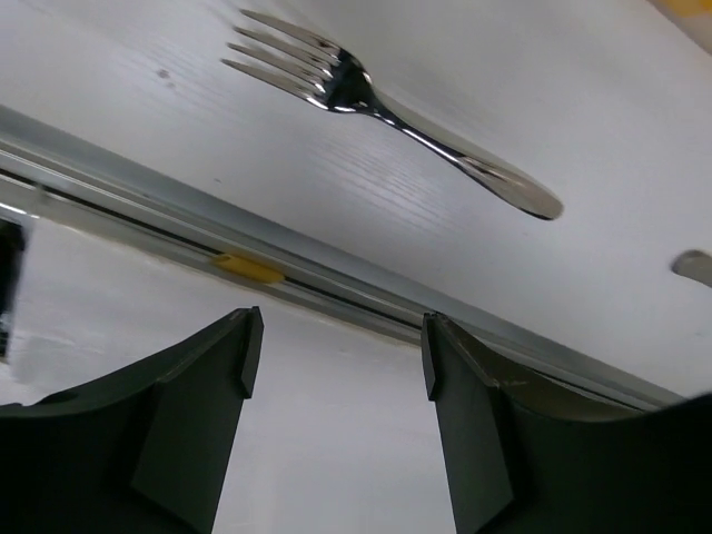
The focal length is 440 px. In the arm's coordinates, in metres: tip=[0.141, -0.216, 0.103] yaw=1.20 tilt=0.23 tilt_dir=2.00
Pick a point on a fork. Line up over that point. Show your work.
Fork: pixel (327, 77)
Going straight down, the gripper lands at: (314, 180)
Error right in the picture ≈ 0.008 m
Error up in the picture ≈ 0.050 m
Picture right, in the arm's axes = (cos(yaw), sin(yaw)) = (cos(1.20), sin(1.20)) = (0.362, 0.932)
Picture up, in the arm's axes = (-sin(yaw), cos(yaw)) = (-0.932, 0.362)
Move = error right × picture right + error up × picture up = 0.008 × (0.362, 0.932) + 0.050 × (-0.932, 0.362) = (-0.044, 0.026) m
New position = tip + move = (0.141, -0.216) + (-0.044, 0.026) = (0.097, -0.190) m
Length of the move = √((-0.044)² + 0.026²) = 0.051 m
Lined up to begin with (within 0.02 m)? 0.051 ≥ 0.02, so no
